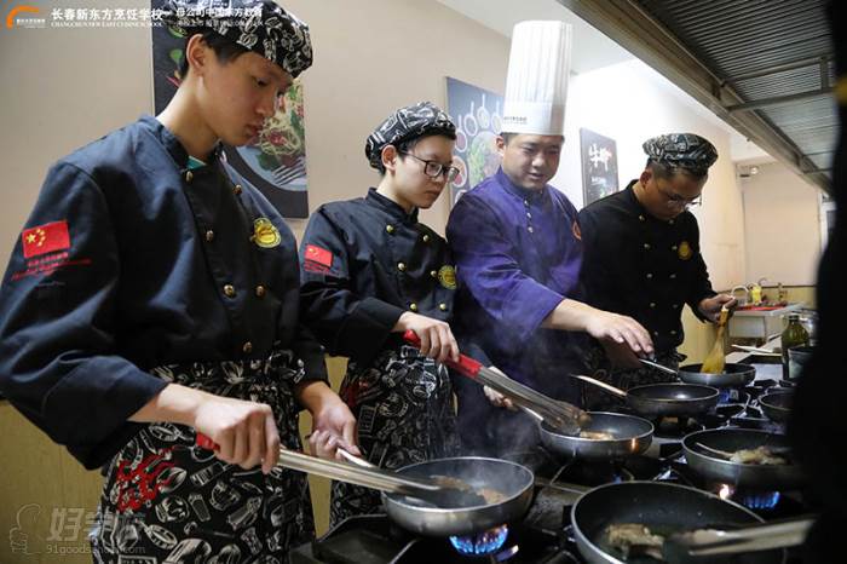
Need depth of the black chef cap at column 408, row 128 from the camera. ~141.1 cm
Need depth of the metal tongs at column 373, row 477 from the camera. ~90.3 cm
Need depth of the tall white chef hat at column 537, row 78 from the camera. ~171.9 cm
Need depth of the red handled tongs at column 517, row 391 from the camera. ~118.1 cm
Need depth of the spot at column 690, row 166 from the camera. ~189.0 cm
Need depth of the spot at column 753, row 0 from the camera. ~123.8 cm
